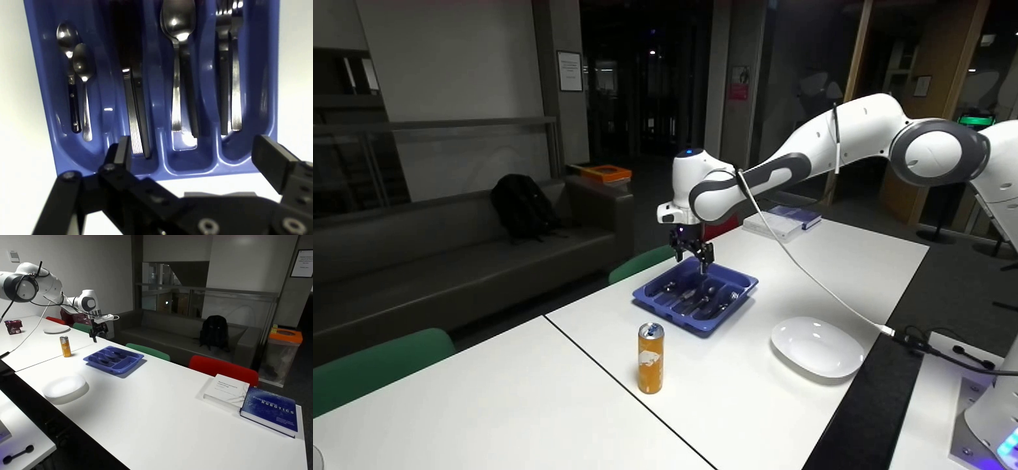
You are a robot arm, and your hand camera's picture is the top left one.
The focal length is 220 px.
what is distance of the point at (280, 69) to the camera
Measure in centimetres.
Seen from the camera, the point at (280, 69) lies at a depth of 30.4 cm.
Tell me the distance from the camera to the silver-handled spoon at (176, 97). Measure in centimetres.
From where the picture was taken, the silver-handled spoon at (176, 97) is about 30.4 cm away.
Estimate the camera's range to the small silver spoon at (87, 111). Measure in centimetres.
In this image, the depth of the small silver spoon at (87, 111) is roughly 31.1 cm.
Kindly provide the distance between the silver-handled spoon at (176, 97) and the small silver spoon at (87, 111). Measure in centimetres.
Straight-line distance, the silver-handled spoon at (176, 97) to the small silver spoon at (87, 111): 12.6 cm.
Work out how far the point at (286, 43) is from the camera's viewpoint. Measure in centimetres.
The picture puts the point at (286, 43) at a depth of 29.7 cm.
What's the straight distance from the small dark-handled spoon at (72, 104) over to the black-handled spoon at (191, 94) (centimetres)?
The distance separating the small dark-handled spoon at (72, 104) and the black-handled spoon at (191, 94) is roughly 16.1 cm.
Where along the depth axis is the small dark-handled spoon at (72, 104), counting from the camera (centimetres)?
Measured from the camera, the small dark-handled spoon at (72, 104) is 30.2 cm away.
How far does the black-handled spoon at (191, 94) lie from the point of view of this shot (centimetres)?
The range from the camera to the black-handled spoon at (191, 94) is 30.1 cm.
